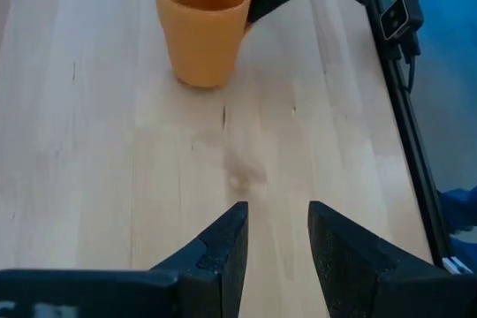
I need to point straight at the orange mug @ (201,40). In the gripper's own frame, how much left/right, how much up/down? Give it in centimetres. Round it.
left: 6 cm, up: 7 cm

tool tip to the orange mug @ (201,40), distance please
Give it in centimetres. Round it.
21 cm

